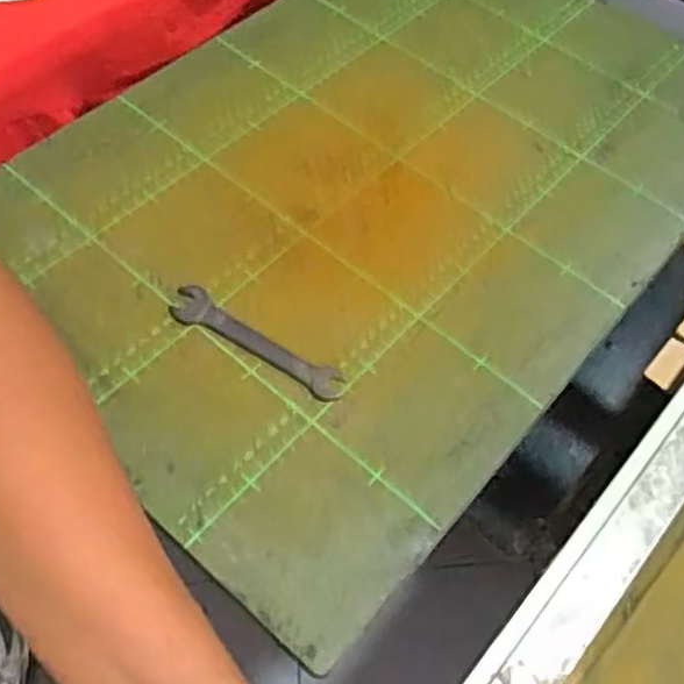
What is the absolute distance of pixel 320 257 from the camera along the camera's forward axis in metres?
0.536

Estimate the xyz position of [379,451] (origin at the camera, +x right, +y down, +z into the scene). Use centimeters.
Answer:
(2.2, 6.4, 46.5)

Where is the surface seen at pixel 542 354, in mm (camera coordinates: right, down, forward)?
(128, 8, 501)

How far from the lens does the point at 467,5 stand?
2.271 ft

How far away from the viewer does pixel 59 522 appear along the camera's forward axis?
0.323 m

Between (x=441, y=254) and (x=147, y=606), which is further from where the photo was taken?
(x=441, y=254)

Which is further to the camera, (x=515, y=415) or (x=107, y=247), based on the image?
(x=107, y=247)

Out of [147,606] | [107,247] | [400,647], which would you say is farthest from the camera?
[400,647]

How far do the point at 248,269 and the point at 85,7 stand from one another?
0.318 metres

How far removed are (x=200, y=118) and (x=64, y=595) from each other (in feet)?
1.254

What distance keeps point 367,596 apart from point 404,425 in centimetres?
10.1

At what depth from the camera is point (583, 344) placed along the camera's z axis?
50.5 cm

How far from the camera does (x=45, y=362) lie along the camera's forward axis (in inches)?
13.06

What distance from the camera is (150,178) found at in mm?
565

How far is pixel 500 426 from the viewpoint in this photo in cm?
47.5

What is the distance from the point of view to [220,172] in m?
0.573

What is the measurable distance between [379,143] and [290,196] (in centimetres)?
8.7

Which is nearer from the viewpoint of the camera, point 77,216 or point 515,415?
point 515,415

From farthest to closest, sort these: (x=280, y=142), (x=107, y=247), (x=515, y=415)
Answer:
(x=280, y=142)
(x=107, y=247)
(x=515, y=415)

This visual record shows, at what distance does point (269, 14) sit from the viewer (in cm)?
67.3

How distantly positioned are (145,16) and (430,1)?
252 mm

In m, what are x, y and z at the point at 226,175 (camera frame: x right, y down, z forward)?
(-0.084, -0.122, 0.573)

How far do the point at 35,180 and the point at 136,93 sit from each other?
0.111 m
